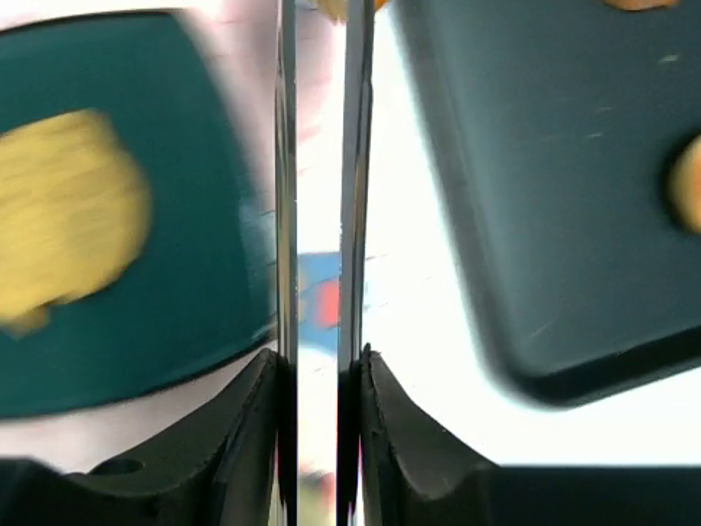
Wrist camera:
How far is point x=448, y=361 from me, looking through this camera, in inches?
12.8in
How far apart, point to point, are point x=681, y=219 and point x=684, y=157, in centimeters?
4.0cm
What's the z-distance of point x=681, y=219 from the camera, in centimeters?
33.9cm
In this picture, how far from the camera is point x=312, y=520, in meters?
0.300m
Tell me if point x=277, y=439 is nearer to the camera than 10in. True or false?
True
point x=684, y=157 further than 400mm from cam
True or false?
False
